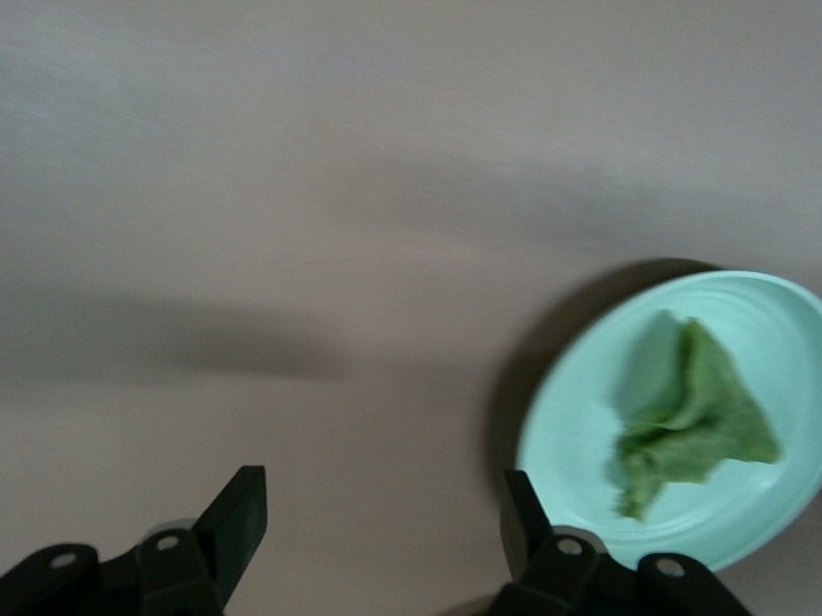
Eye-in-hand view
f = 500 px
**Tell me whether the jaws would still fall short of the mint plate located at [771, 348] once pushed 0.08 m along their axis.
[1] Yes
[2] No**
1

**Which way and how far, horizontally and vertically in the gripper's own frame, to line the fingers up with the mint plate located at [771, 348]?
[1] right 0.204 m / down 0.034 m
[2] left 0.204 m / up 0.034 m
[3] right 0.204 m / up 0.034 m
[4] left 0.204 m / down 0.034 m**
3

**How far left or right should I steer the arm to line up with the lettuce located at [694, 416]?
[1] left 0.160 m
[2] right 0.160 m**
2

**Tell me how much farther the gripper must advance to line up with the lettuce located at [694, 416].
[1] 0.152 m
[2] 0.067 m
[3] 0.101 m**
3

